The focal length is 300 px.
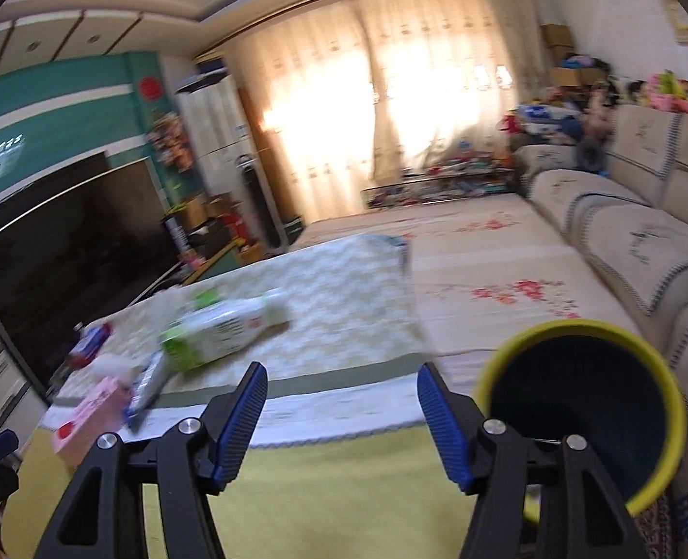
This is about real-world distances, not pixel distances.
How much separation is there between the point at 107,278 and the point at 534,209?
2.793 m

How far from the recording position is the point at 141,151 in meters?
1.852

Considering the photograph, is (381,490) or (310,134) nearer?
(381,490)

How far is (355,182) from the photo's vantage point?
274.6 cm

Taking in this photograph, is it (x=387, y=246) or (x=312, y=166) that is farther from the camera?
(x=312, y=166)

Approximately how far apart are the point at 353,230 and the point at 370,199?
1.774 ft

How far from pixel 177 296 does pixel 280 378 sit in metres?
0.192

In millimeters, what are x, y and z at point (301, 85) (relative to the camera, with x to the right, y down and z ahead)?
(-387, -1820, 2347)

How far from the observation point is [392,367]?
241mm

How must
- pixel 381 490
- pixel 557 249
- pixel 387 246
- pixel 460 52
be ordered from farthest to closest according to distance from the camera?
pixel 460 52, pixel 557 249, pixel 387 246, pixel 381 490

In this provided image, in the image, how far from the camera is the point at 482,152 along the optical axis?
7.575ft

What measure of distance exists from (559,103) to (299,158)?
247.0 centimetres

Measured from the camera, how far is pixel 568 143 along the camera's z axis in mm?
1485

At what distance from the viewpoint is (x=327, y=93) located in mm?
2359

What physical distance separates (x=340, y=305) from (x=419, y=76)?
8.688ft

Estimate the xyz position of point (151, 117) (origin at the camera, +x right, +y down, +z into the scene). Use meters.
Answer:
(-1.626, -1.404, 1.866)

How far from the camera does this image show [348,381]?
23.9 centimetres

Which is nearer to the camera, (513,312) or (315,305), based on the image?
(315,305)

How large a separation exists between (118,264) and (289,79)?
7.109 feet

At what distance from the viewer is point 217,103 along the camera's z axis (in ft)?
6.945

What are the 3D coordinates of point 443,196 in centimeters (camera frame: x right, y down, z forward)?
(81.6, -68.9, 228.9)

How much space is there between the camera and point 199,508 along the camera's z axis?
4.4 cm

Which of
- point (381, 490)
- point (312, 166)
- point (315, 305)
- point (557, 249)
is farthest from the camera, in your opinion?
point (312, 166)
